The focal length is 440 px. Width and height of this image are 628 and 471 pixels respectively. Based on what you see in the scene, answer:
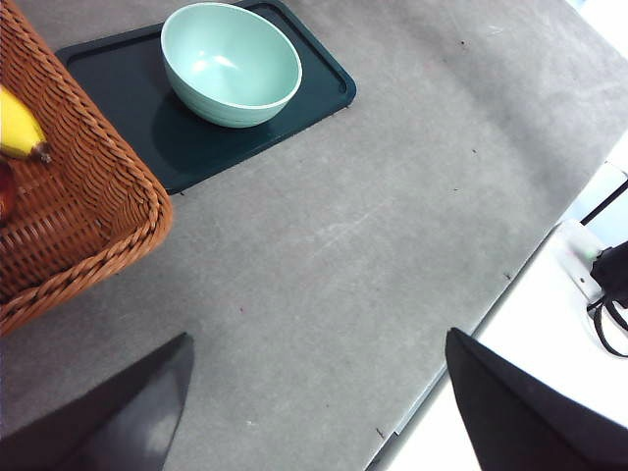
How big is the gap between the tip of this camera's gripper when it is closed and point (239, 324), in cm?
22.9

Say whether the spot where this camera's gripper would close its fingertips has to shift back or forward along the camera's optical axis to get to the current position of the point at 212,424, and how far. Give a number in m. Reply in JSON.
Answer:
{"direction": "forward", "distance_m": 0.179}

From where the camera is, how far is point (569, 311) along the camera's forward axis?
18.62 inches

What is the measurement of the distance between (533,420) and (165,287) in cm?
29.6

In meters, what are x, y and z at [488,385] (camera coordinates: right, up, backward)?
(0.035, -0.032, -0.095)

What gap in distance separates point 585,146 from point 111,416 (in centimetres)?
70.4

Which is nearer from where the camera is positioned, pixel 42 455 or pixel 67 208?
pixel 42 455

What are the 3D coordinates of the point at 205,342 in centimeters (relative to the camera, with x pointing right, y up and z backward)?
(-8.4, -7.8, -32.5)

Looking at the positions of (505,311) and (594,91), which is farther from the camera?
(594,91)

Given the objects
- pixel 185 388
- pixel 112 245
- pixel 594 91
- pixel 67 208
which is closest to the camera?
pixel 185 388

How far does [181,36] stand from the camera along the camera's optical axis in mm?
392

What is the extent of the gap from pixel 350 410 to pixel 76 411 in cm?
28.5

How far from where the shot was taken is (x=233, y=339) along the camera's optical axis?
0.333 m

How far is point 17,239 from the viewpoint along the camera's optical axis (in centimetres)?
30.1

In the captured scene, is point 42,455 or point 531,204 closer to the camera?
point 42,455

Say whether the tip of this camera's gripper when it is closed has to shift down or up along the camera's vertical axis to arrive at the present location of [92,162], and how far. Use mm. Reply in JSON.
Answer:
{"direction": "up", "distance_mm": 81}

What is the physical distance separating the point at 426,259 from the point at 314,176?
0.136 metres

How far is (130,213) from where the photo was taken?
0.302m

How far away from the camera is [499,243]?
48.1 cm

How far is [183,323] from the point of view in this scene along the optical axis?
1.067 ft

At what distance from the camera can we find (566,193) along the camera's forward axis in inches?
22.26

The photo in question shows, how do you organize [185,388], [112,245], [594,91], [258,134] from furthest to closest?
[594,91]
[258,134]
[112,245]
[185,388]

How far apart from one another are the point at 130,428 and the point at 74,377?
0.236 metres

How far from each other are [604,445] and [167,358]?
0.288 feet

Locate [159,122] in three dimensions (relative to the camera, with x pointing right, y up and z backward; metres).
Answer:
(-0.142, 0.100, -0.392)

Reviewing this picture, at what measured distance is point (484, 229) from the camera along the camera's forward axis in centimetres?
48.4

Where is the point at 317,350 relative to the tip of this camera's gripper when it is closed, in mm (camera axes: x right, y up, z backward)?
(-4, -61, -229)
